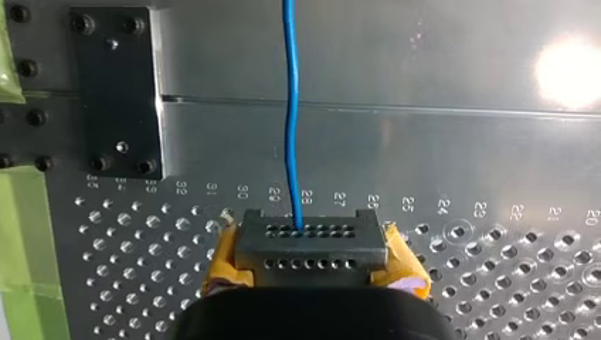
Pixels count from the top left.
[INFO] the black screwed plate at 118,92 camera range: 25.2 centimetres
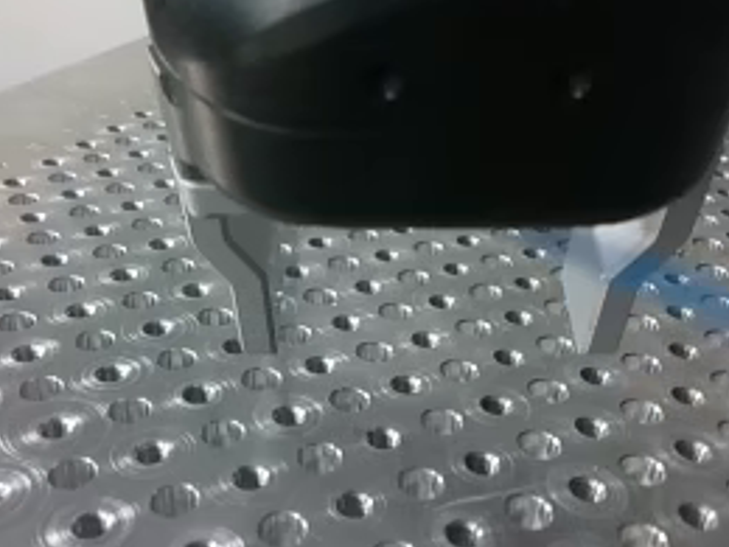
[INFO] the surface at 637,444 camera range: 17.4 centimetres
